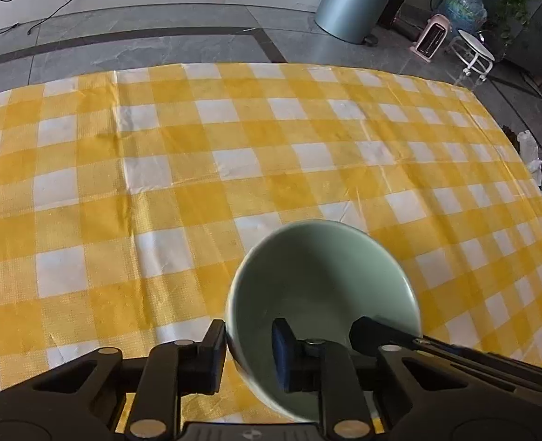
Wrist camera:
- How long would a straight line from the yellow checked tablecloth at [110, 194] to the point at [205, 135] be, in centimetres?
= 8.2
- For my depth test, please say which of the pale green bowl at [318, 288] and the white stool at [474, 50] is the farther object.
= white stool
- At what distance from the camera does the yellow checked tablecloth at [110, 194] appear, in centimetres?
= 19.8
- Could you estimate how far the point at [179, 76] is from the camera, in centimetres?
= 27.1
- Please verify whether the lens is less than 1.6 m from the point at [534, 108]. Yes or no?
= No
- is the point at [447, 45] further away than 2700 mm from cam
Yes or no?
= No
